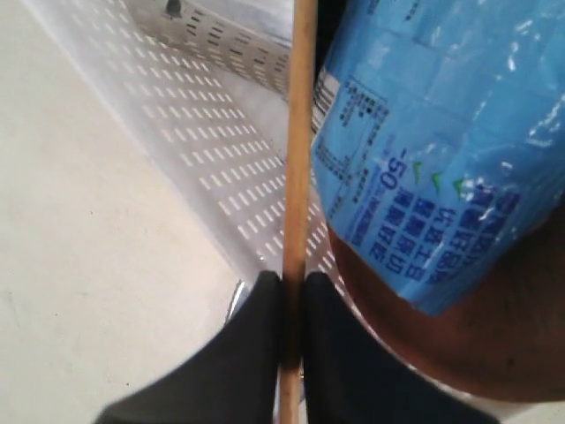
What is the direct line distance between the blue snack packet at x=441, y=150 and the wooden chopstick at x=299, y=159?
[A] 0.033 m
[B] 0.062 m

A

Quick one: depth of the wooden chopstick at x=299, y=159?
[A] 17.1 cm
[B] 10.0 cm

B

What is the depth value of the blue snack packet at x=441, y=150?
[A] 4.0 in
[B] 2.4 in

A

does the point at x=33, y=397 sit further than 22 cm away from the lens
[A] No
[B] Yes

B

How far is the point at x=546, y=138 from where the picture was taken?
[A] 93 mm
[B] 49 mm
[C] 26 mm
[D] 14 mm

A

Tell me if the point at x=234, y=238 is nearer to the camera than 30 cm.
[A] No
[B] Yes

B

